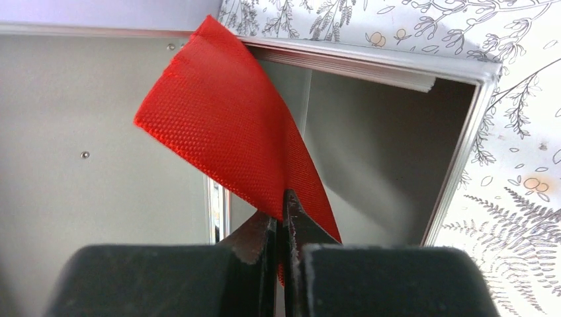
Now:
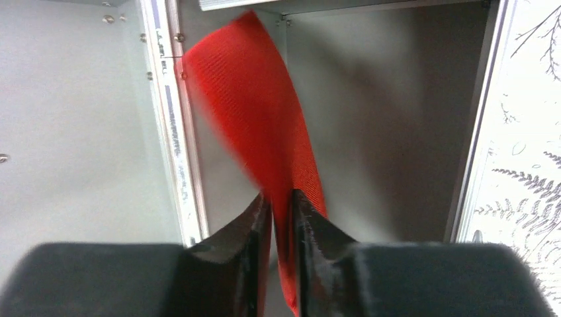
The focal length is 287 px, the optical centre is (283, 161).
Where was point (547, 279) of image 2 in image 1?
[495, 286]
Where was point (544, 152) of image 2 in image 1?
[505, 188]
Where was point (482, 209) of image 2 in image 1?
[452, 225]
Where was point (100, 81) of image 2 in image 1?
hidden
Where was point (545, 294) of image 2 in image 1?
[492, 297]
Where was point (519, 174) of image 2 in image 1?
[484, 202]
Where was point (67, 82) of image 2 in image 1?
[133, 97]
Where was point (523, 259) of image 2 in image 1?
[479, 268]
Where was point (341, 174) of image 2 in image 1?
[342, 181]
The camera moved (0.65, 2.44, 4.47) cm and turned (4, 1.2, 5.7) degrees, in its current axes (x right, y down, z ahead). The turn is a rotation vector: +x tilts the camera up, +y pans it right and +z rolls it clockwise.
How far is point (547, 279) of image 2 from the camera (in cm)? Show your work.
Match in image 1: (495, 286)
Lens distortion: small
With the camera's turn undone = (495, 286) rotated by (-4, -1.2, -5.7) degrees = (505, 286)
Shift in x = 505 - 547 = -42 px
Pixels from centre = 505 - 283 = 222 px
Depth = (focal length * move right - pixels from centre * move ahead) / shift = (287 * 0.65 - 222 * 4.47) / (-42) = (186.55 - 992.34) / (-42) = -805.79 / (-42) = 19.2 cm
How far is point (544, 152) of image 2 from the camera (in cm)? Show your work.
Match in image 1: (505, 188)
Lens distortion: small
With the camera's turn undone = (505, 188) rotated by (-4, -1.2, -5.7) degrees = (499, 186)
Shift in x = 499 - 544 = -45 px
Pixels from centre = 499 - 283 = 216 px
Depth = (focal length * move right - pixels from centre * move ahead) / shift = (287 * 0.65 - 216 * 4.47) / (-45) = (186.55 - 965.52) / (-45) = -778.97 / (-45) = 17.3 cm
